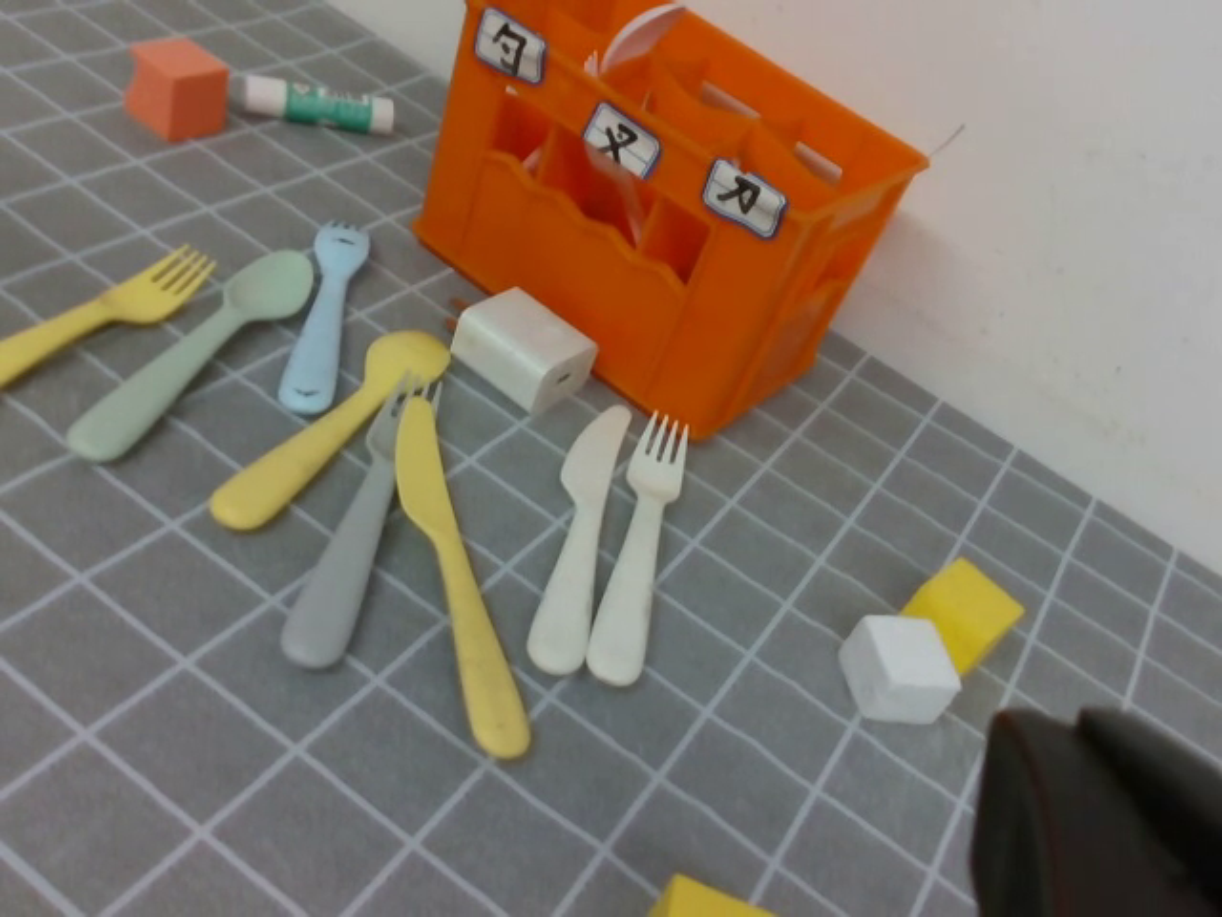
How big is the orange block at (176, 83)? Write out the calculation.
Actual size ≈ 5.1 cm
Edge pixels: (173, 140), (179, 39)
Apparent size = √((179 − 173)² + (140 − 39)²) = 101 px
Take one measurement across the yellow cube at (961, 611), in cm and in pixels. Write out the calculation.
Actual size ≈ 3.5 cm
Edge pixels: (930, 580), (995, 645)
Apparent size = √((995 − 930)² + (645 − 580)²) = 92 px
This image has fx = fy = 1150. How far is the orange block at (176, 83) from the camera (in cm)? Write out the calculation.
Depth = focal length × actual size / apparent size = 1150 × 5.1 / 101 = 58.1 cm
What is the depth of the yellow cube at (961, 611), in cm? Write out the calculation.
Depth = focal length × actual size / apparent size = 1150 × 3.5 / 92 = 43.8 cm
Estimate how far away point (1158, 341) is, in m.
0.582
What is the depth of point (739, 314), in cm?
50.0
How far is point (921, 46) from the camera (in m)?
0.589
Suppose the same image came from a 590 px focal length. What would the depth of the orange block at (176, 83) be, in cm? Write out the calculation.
Depth = focal length × actual size / apparent size = 590 × 5.1 / 101 = 29.8 cm
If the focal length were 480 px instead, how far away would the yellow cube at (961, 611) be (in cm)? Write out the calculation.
Depth = focal length × actual size / apparent size = 480 × 3.5 / 92 = 18.3 cm
